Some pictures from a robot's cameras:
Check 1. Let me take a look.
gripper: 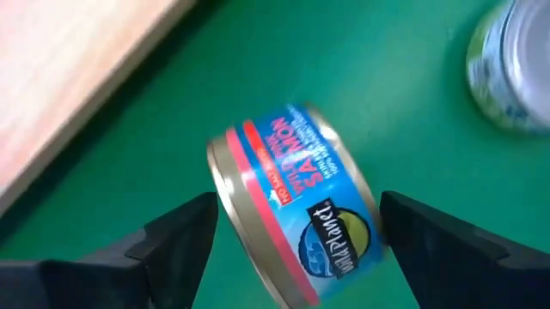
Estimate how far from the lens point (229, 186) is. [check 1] Along the camera's viewing axis, point (229, 186) is 85 millimeters out.
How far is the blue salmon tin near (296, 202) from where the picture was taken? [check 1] From the lens, the blue salmon tin near (296, 202) is about 83 millimeters away.
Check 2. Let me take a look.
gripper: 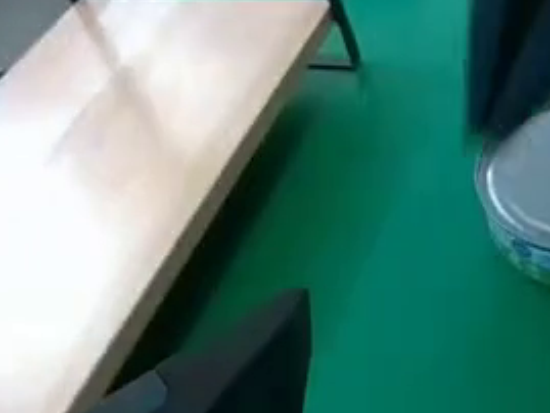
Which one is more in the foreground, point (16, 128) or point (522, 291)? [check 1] Between point (16, 128) and point (522, 291), the one more in the foreground is point (522, 291).
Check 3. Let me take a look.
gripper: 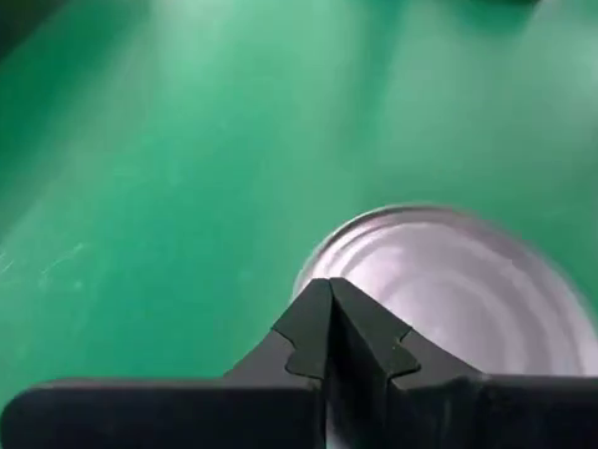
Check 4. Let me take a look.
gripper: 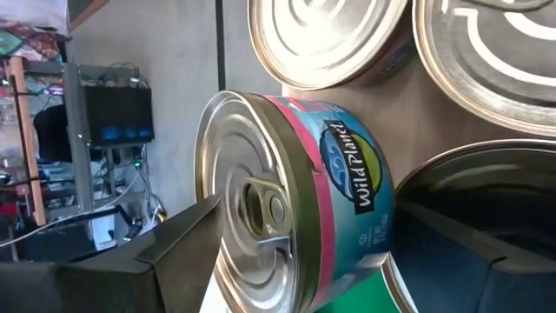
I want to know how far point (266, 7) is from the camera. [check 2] The depth of point (266, 7) is 382 millimeters.
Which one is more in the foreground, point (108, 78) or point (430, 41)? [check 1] Checking point (108, 78) against point (430, 41), the one with less depth is point (108, 78).
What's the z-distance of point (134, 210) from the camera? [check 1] The range from the camera to point (134, 210) is 165 millimeters.
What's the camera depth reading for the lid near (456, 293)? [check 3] Looking through the camera, the lid near (456, 293) is about 126 millimeters away.
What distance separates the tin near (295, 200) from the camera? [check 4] Seen from the camera, the tin near (295, 200) lies at a depth of 86 millimeters.
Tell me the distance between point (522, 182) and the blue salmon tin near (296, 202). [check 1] Measured in 3D, the distance from point (522, 182) to the blue salmon tin near (296, 202) is 149 millimeters.
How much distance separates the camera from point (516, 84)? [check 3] The distance from the camera to point (516, 84) is 228 millimeters.
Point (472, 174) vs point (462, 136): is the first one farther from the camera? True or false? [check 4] false
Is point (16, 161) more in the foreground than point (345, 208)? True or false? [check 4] false
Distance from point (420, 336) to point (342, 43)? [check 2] Point (342, 43) and point (420, 336) are 213 millimeters apart.
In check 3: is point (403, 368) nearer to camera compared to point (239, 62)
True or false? true
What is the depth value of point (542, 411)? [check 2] Point (542, 411) appears at a camera distance of 224 millimeters.
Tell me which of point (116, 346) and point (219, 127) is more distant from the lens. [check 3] Between point (219, 127) and point (116, 346), the one that lies farther from the camera is point (219, 127).
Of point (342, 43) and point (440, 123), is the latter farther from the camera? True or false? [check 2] false
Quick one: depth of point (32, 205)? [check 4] Point (32, 205) appears at a camera distance of 2216 millimeters.
